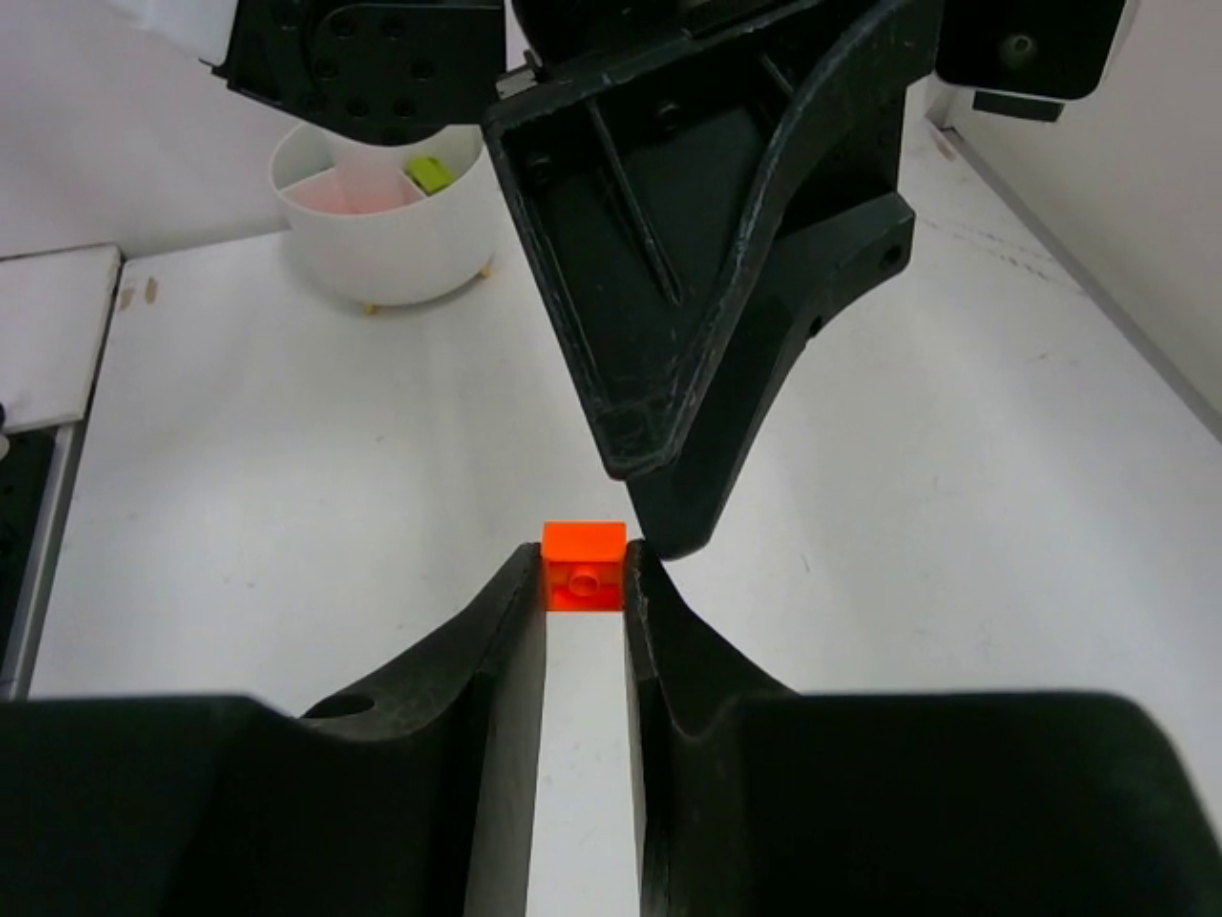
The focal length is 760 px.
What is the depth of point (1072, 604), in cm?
39.4
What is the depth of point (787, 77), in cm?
16.1
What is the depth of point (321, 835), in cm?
4.2
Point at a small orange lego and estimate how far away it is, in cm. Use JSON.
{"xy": [585, 554], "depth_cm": 13.8}
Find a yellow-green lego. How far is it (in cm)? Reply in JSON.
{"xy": [422, 176], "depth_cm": 48.6}
